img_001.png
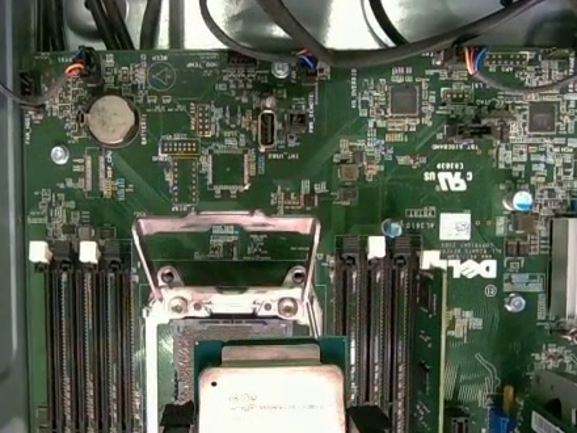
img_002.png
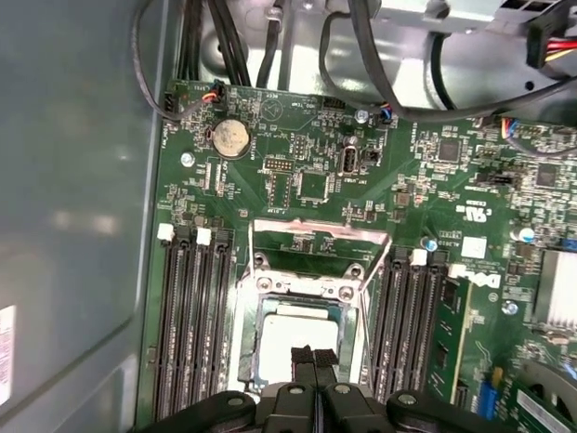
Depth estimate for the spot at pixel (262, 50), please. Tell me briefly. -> About 8.7 in from the camera.
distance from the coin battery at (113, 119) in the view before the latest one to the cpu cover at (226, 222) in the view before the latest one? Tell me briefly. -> Around 2.5 in.
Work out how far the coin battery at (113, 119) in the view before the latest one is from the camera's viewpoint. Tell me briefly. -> About 8.3 in from the camera.
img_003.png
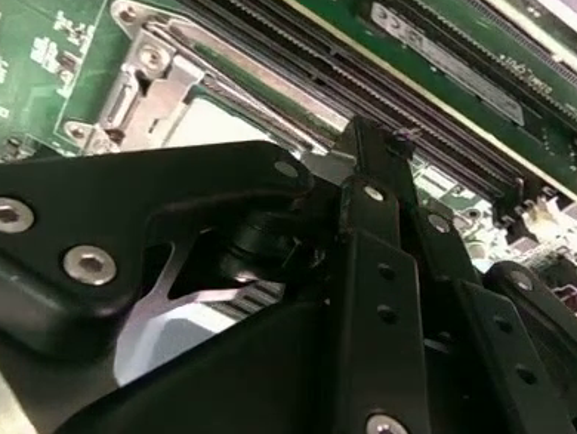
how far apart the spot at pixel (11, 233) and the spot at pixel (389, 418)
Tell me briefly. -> ~2.0 in
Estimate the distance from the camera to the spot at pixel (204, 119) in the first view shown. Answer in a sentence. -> It's about 8.6 in away.
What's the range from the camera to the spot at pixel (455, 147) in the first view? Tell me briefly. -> About 8.9 in from the camera.
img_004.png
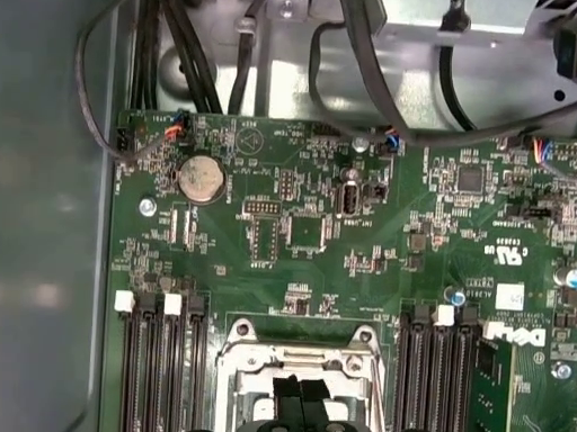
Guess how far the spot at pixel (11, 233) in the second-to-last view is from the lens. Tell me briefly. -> 2.9 in or so.
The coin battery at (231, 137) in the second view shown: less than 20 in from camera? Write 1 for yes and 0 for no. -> 1
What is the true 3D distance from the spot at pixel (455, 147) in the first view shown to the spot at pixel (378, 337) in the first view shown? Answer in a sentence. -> The distance is about 3.4 in.
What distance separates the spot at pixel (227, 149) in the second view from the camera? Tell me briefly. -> Approximately 8.0 in.
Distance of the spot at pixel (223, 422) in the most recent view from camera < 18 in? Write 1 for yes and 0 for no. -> 1
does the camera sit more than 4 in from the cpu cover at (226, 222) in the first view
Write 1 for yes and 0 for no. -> 1
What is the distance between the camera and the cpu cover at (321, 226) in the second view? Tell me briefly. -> Somewhere near 8.2 in.
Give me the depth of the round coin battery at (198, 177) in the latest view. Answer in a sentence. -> It's about 7.7 in away.
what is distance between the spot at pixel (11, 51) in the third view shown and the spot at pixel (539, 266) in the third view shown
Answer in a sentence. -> My estimate is 7.6 in.
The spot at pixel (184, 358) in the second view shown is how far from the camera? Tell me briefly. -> Looks like 8.3 in.
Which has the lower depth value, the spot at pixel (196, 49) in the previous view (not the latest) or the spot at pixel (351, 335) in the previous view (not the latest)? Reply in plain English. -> Closer: the spot at pixel (351, 335) in the previous view (not the latest)
